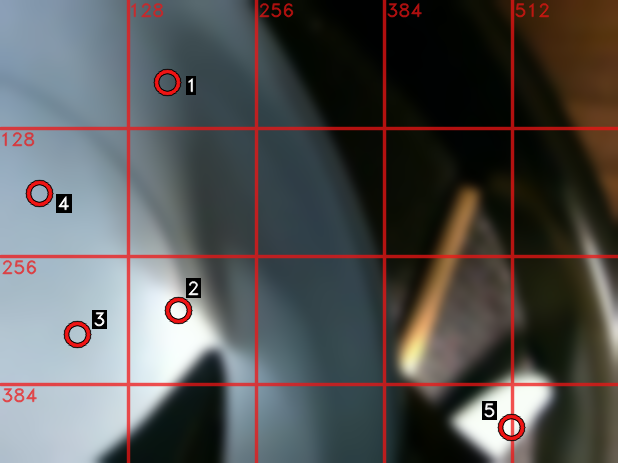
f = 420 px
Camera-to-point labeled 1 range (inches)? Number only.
3.6

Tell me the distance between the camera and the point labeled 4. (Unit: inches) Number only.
3.9

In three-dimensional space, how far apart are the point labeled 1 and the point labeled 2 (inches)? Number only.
2.2

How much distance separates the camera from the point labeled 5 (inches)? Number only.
4.3

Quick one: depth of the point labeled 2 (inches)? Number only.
4.2

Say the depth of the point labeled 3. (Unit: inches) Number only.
4.4

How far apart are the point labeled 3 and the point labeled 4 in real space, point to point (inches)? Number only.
1.5

